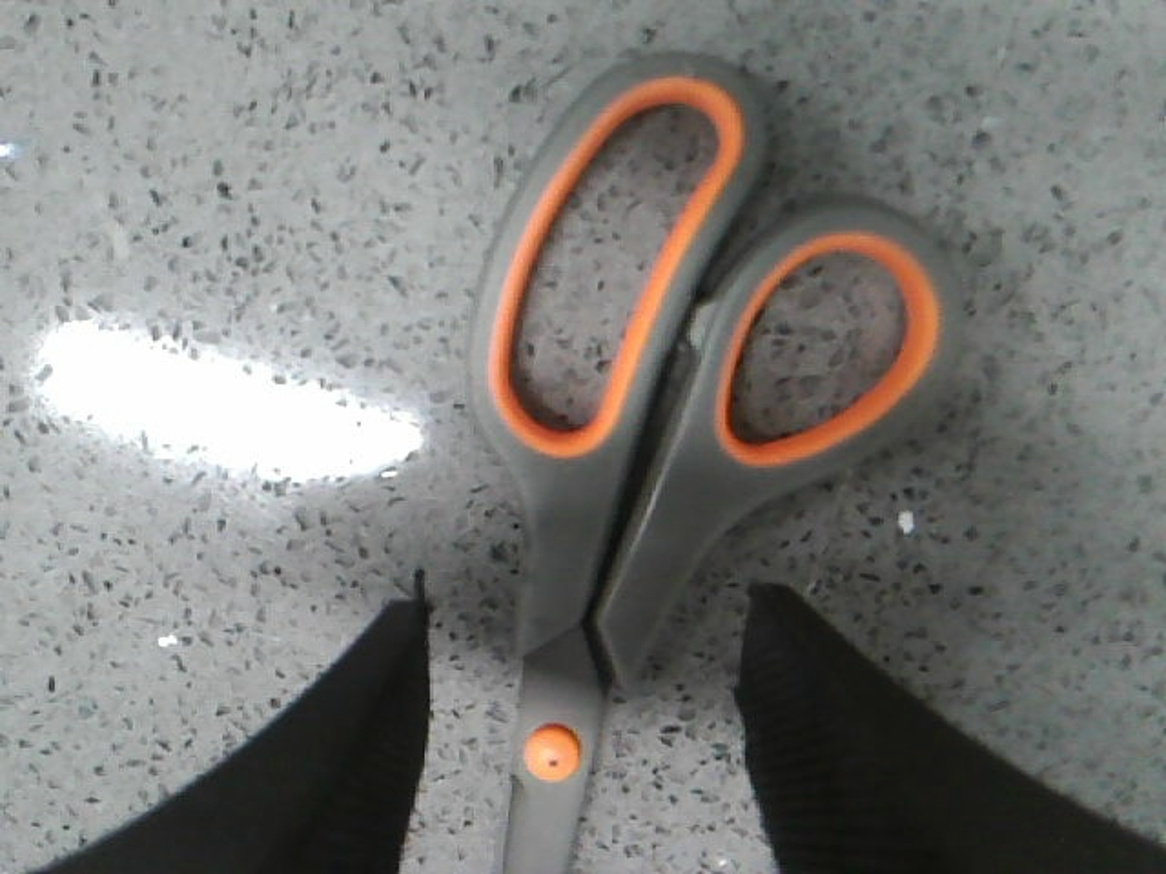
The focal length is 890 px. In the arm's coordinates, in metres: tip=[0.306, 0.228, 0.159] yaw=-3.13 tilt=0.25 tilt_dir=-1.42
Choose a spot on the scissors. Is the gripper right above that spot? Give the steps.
Scissors: at (602, 583)
Where the gripper would land: (599, 580)
Error right in the image ≈ 0.000 m
Error up in the image ≈ -0.001 m
Image right, in the arm's axes = (cos(yaw), sin(yaw)) = (cos(-3.13), sin(-3.13)) = (-1.000, -0.012)
Image up, in the arm's axes = (-sin(yaw), cos(yaw)) = (0.012, -1.000)
Move = error right × image right + error up × image up = 0.000 × (-1.000, -0.012) + (-0.001) × (0.012, -1.000) = (0.000, 0.001) m
New position = tip + move = (0.306, 0.228) + (0.000, 0.001) = (0.306, 0.229) m
Distance to move = √(0.000² + 0.001²) = 0.001 m
Lined up (within 0.02 m)? 0.001 < 0.02, so yes
